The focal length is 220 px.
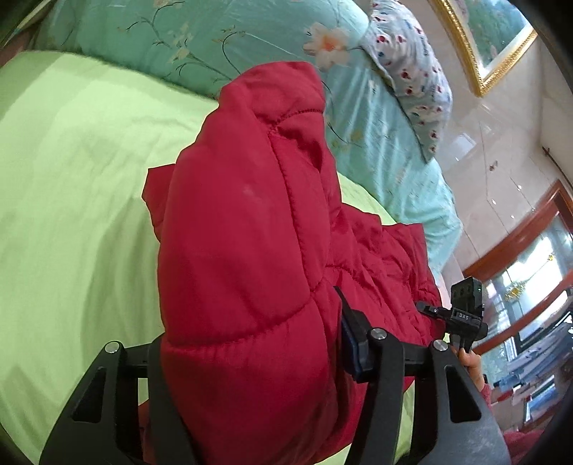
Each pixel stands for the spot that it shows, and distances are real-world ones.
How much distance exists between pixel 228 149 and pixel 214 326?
0.205 feet

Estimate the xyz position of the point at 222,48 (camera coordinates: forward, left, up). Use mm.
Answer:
(265, 91, 314)

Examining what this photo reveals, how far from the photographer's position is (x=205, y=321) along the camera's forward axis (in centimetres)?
6.1

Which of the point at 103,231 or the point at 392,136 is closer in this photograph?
the point at 103,231

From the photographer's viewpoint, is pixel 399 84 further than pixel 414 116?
No

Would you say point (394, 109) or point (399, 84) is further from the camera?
point (394, 109)

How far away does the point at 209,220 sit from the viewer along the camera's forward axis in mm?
68

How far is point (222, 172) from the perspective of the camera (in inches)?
2.92

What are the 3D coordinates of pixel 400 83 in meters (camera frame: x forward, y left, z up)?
(0.403, -0.319, 0.390)

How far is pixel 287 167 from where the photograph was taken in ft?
0.294

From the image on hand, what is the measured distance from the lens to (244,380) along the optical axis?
5.9 cm

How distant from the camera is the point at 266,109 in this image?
9.2 centimetres

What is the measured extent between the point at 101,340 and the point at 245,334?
0.146m

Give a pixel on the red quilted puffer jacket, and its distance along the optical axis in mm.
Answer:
[247, 258], 70 mm

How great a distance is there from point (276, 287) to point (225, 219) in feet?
0.093

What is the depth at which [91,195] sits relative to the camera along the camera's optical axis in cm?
16.2

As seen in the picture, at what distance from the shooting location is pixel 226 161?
7.6 centimetres

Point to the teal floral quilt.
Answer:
(222, 39)

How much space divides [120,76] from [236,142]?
1.199 feet

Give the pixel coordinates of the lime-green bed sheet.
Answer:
(71, 186)
